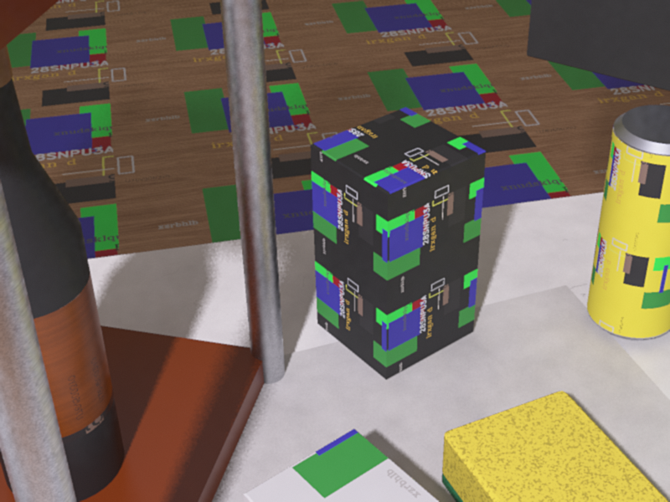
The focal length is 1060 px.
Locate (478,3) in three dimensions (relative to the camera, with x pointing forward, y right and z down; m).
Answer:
(2.610, 0.353, -0.608)

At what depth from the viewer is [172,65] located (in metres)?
2.36

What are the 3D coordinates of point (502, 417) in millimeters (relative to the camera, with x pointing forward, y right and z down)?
(534, 84, 84)

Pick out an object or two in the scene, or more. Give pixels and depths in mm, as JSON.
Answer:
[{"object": "can", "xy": [635, 229], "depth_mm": 589}, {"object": "box", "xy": [396, 238], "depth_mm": 558}]

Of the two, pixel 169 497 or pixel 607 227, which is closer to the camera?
pixel 169 497

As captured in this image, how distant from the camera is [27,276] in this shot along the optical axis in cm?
44.0

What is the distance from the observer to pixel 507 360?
0.62 m

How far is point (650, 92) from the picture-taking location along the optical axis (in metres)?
2.21

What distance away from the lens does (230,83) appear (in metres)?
0.50

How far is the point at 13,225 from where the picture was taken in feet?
1.42

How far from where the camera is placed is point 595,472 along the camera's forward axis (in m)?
0.50

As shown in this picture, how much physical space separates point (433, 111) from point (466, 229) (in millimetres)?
1591

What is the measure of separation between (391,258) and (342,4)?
2150 mm

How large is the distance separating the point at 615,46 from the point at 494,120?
1.40 meters

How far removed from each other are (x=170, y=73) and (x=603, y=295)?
182.5cm

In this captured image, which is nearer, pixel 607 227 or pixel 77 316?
pixel 77 316

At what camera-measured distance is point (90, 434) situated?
502 mm
